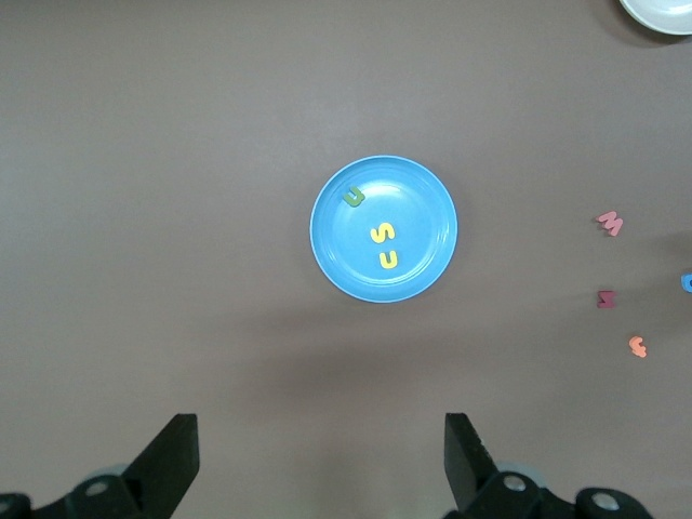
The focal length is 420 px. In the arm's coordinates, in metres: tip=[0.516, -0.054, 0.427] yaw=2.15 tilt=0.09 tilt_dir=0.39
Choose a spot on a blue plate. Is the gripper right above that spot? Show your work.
Blue plate: at (433, 205)
Where the gripper would land: (346, 256)
Gap right in the picture ≈ 0.119 m
Gap up in the picture ≈ 0.067 m
Picture right, in the arm's axes = (cos(yaw), sin(yaw)) = (cos(2.15), sin(2.15)) = (-0.547, 0.837)
Picture up, in the arm's axes = (-sin(yaw), cos(yaw)) = (-0.837, -0.547)
Move = gap right × picture right + gap up × picture up = 0.119 × (-0.547, 0.837) + 0.067 × (-0.837, -0.547) = (-0.121, 0.063) m
New position = tip + move = (0.516, -0.054) + (-0.121, 0.063) = (0.395, 0.009) m
Length of the move = √((-0.121)² + 0.063²) = 0.136 m
Lined up (within 0.02 m)? 0.136 ≥ 0.02, so no
